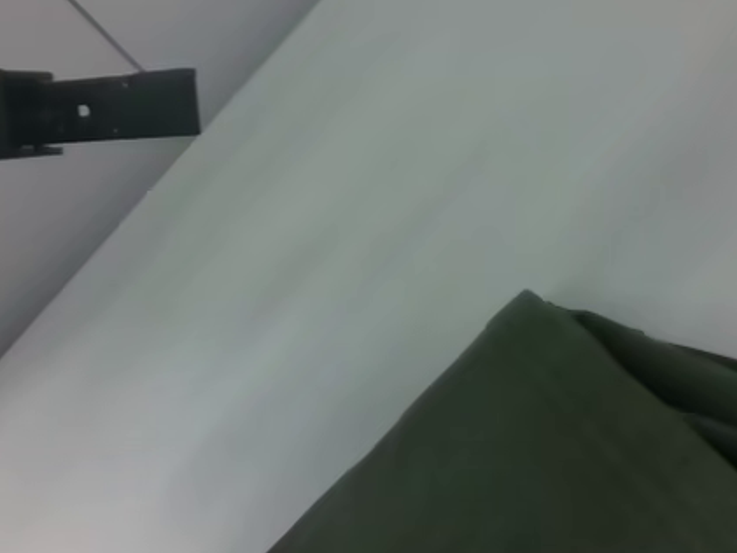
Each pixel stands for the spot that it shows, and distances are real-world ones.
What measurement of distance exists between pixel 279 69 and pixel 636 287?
0.49 metres

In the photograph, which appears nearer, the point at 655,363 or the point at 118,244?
the point at 655,363

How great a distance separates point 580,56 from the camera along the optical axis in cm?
50.5

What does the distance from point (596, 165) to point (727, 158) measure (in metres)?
0.06

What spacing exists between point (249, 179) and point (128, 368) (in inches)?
5.96

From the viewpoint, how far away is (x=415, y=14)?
69.0 cm

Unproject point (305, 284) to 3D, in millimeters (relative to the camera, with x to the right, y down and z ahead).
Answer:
(-32, 4, 536)

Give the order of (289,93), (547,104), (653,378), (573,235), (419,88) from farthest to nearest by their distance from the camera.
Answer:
1. (289,93)
2. (419,88)
3. (547,104)
4. (573,235)
5. (653,378)

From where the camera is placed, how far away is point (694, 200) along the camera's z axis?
378mm

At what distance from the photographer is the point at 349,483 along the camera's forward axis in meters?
0.38

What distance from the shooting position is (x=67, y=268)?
82.9cm

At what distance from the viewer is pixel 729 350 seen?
0.32 m

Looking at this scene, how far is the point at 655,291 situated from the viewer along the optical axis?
1.180 feet

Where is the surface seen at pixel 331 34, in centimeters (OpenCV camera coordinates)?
(-2.7, -17.7, 77.6)

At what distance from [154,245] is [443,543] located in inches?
17.54

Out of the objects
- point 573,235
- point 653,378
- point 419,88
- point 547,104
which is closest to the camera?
point 653,378

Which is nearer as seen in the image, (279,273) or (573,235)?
(573,235)

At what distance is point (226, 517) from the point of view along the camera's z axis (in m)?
0.44

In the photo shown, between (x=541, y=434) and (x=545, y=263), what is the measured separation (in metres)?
0.09

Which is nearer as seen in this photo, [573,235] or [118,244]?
[573,235]

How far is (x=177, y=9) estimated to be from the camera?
0.82 m

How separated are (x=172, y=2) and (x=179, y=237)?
8.56 inches

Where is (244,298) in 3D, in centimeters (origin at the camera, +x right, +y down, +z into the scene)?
(-6.7, 1.2, 57.3)
